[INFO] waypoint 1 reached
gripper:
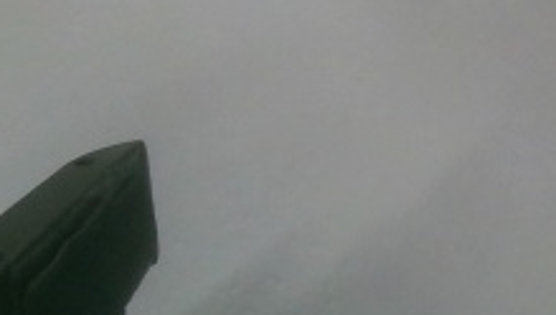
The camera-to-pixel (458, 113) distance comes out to six inches.
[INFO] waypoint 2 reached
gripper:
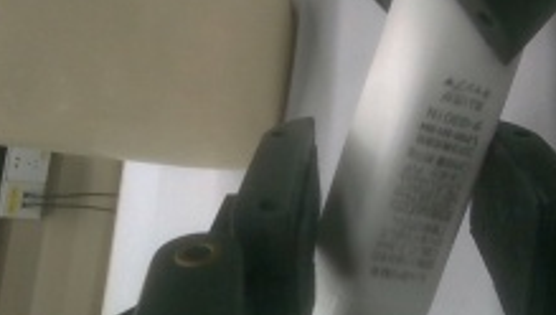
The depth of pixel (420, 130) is four inches.
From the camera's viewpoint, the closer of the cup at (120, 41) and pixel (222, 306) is pixel (222, 306).
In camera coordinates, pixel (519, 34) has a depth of three inches.
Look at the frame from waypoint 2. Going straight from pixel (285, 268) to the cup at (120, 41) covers five inches.
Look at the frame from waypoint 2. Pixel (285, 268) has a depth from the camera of three inches.
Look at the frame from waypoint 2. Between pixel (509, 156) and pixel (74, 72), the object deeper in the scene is pixel (74, 72).
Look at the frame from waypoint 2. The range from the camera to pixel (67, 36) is seven inches.
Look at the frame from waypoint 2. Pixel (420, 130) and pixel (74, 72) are five inches apart.
